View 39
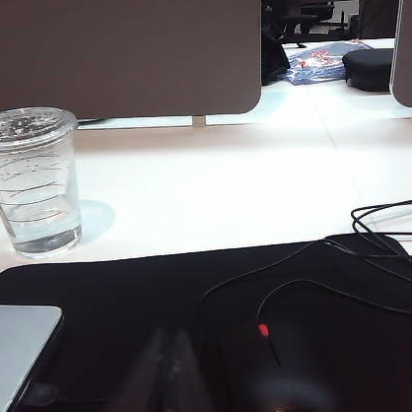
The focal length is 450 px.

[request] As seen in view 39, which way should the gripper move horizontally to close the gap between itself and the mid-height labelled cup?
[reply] left
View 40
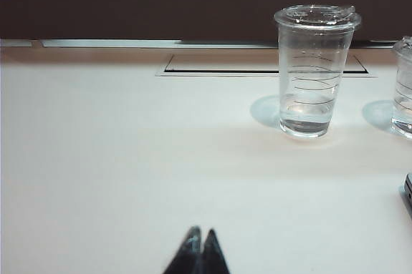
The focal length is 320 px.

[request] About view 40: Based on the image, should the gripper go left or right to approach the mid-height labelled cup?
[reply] right
